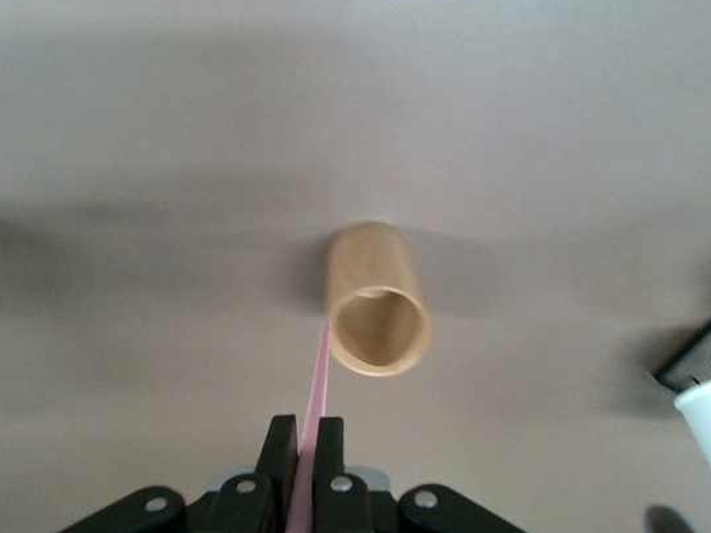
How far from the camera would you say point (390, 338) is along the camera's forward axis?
43.4 cm

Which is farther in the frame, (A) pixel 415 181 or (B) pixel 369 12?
(A) pixel 415 181

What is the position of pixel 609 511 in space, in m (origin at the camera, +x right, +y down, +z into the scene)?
(0.331, 0.319, 0.671)

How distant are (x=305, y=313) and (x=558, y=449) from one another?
35.5 cm

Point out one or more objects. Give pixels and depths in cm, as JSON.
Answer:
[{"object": "wooden cup", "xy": [377, 300], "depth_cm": 48.5}, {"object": "chopstick", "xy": [317, 398], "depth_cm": 17.5}]

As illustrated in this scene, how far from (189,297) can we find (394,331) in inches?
8.76

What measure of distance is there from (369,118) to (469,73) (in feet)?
0.293

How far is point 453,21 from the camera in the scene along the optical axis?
0.399m

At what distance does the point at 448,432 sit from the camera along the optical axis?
60.6 centimetres

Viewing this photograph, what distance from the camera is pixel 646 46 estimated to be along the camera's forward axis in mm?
408

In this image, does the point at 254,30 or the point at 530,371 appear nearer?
the point at 254,30

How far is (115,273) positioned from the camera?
0.506m

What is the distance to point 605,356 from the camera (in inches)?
21.73

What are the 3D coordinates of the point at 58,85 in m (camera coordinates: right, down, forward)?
(-0.254, -0.155, 0.419)

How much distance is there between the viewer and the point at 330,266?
1.528ft

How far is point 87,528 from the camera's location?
0.101 m

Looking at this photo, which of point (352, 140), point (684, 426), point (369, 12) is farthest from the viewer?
point (684, 426)

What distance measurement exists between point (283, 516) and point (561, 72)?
1.347 feet
